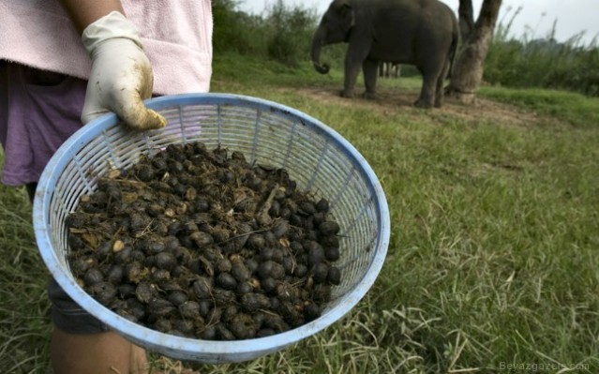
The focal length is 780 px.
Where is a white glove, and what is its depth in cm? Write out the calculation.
Pixel: (118, 73)
Edges: (104, 16), (131, 127)
Apparent span = √((131 - 104)² + (127 - 16)²) = 114 px
Physical span ≈ 14.3 cm
Depth = focal length · physical span / apparent span = 780 · 14.3 / 114 = 97.8 cm
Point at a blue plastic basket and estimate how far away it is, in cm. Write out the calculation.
Pixel: (259, 144)
Edges: (37, 192), (388, 212)
Apparent span = √((388 - 37)² + (212 - 192)²) = 352 px
Physical span ≈ 45.7 cm
Depth = focal length · physical span / apparent span = 780 · 45.7 / 352 = 101.3 cm
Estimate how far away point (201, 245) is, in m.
0.99
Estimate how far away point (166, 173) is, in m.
1.03
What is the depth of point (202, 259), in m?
0.99
